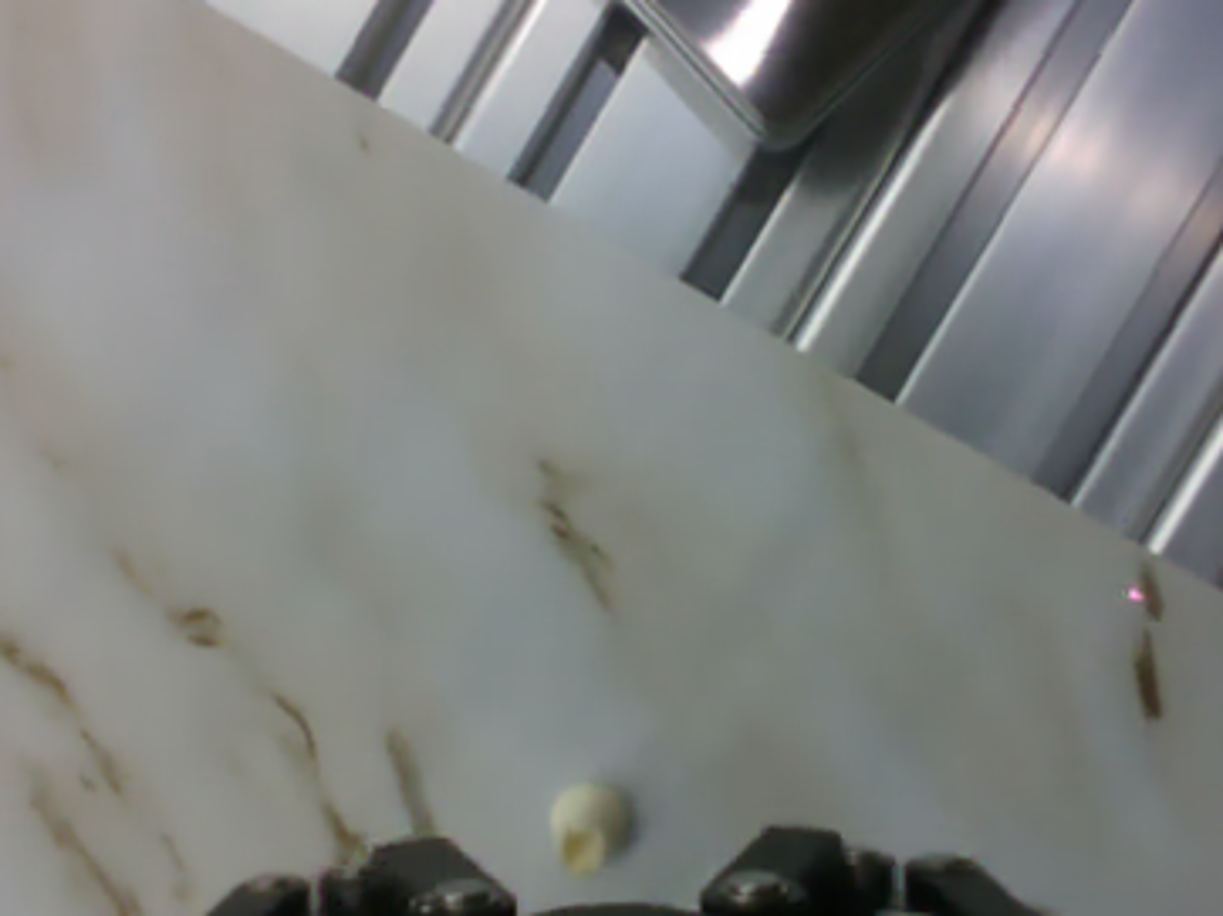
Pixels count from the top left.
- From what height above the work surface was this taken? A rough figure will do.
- 30 cm.
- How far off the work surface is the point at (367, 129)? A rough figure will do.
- 0 cm.
